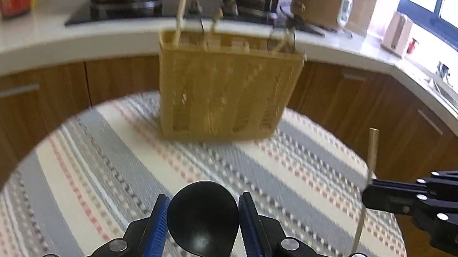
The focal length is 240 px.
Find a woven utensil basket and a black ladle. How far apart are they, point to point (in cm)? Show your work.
Woven utensil basket: at (224, 86), depth ≈ 28.6 cm
Black ladle: at (202, 213), depth ≈ 11.3 cm
Difference in the image plane ≈ 10.7 cm
Depth difference = 28.6 − 11.3 = 17.3 cm
Distance = √(difference in the image plane² + depth difference²) = √(10.7² + 17.3²) = 20.3 cm
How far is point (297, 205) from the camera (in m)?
0.283
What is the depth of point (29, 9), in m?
0.570
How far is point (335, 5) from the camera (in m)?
0.710
